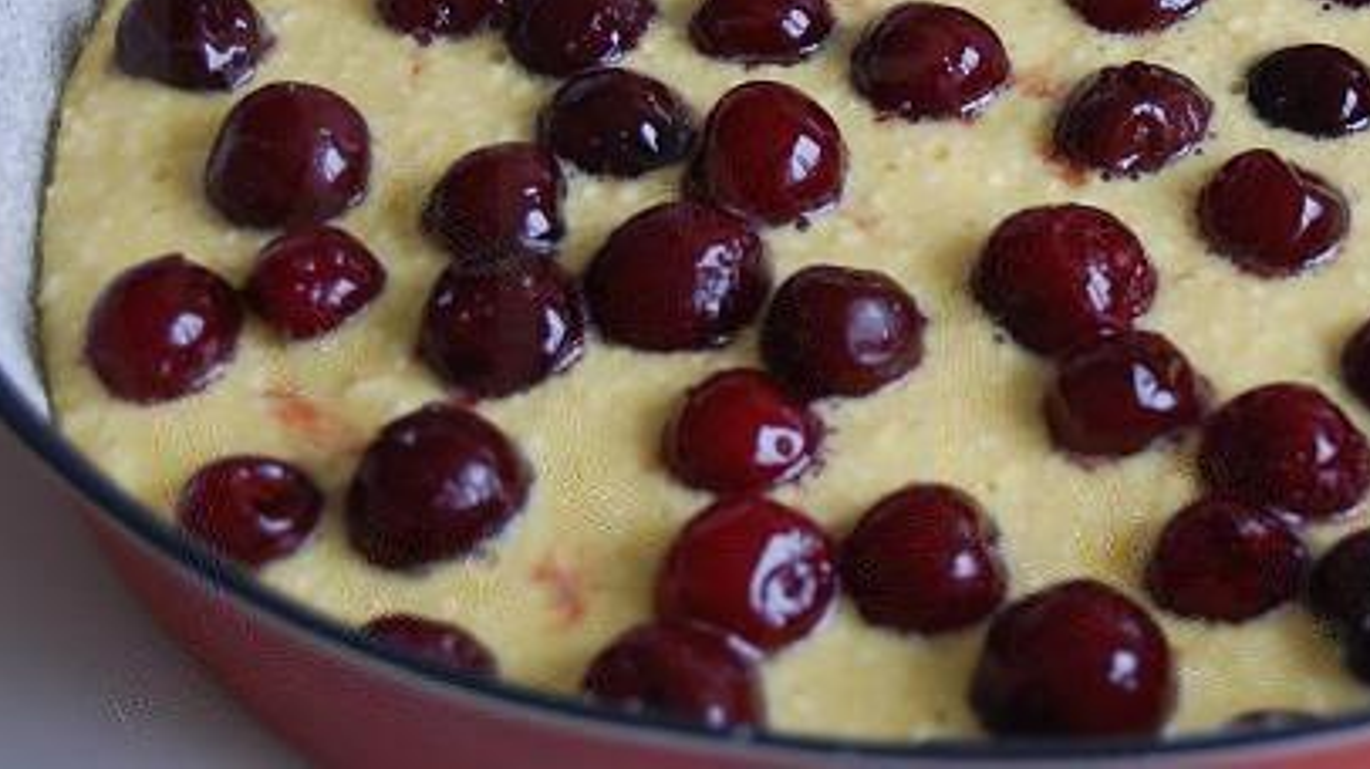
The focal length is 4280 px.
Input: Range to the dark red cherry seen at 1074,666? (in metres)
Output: 0.450 metres
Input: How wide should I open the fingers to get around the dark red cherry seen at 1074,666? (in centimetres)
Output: 2.1 centimetres
